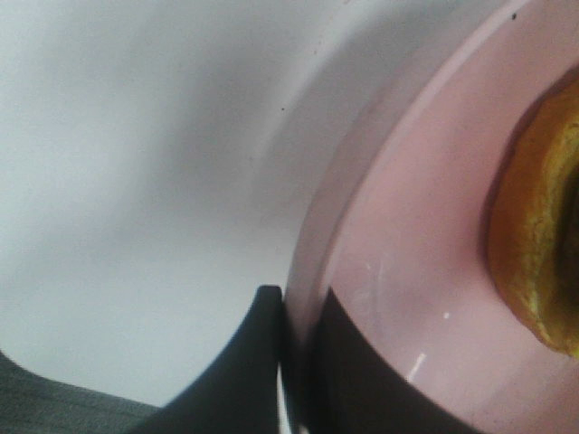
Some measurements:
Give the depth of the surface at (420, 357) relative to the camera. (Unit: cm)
~13.9 cm
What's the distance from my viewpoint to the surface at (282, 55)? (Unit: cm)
~17.2 cm
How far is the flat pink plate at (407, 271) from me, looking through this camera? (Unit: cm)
~13.0 cm
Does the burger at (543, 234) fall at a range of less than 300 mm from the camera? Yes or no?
Yes
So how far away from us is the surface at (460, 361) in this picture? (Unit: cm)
~14.6 cm
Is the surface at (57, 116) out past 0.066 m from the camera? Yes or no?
Yes
